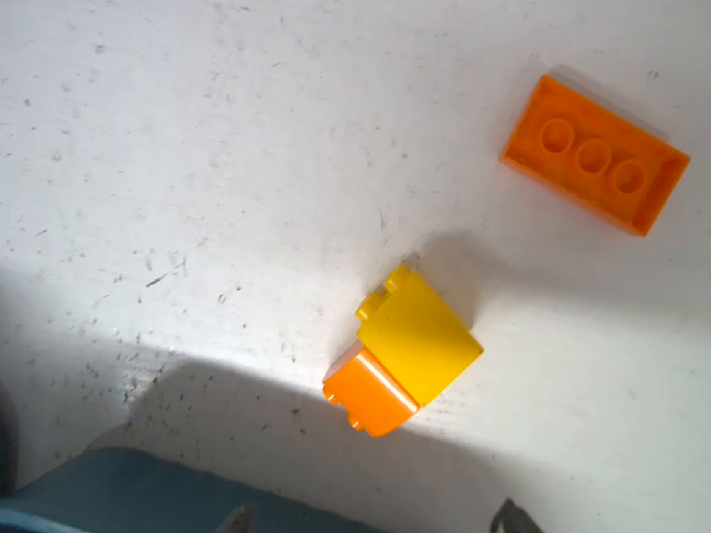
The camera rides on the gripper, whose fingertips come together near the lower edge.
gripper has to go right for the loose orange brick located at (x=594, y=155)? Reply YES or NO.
YES
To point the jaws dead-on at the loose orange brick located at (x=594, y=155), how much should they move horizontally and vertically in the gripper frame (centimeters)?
right by 8.5 centimeters, then up by 6.0 centimeters
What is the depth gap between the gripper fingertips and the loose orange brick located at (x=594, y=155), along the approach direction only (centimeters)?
around 10.3 centimeters
